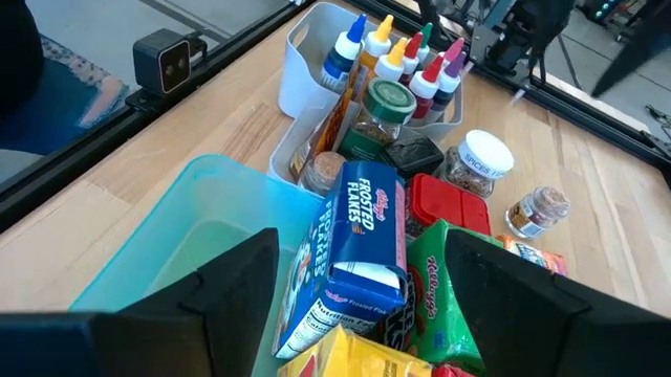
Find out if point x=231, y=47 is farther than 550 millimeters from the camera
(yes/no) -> no
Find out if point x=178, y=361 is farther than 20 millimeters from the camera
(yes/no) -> yes
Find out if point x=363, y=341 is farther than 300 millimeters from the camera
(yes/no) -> no
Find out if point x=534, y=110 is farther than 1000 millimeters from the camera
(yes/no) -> no
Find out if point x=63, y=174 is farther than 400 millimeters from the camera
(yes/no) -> no
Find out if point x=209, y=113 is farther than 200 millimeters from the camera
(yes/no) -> yes
